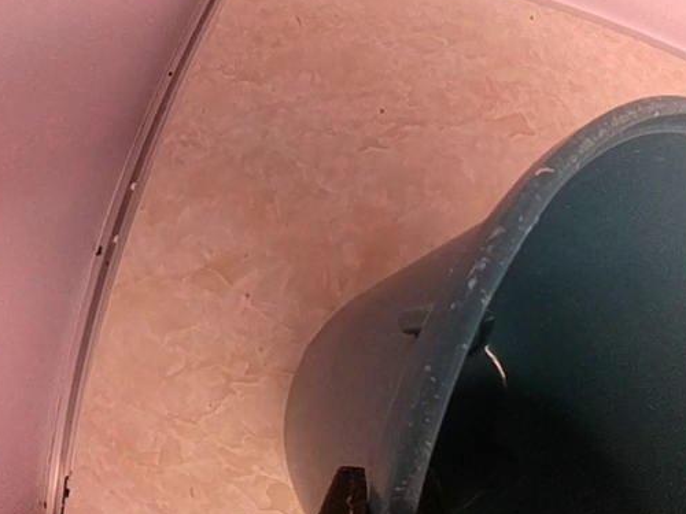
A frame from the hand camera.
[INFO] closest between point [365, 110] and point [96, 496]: point [96, 496]
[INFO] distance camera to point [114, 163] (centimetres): 44.4
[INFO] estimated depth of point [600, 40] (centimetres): 49.1
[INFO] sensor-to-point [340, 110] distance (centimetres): 44.5
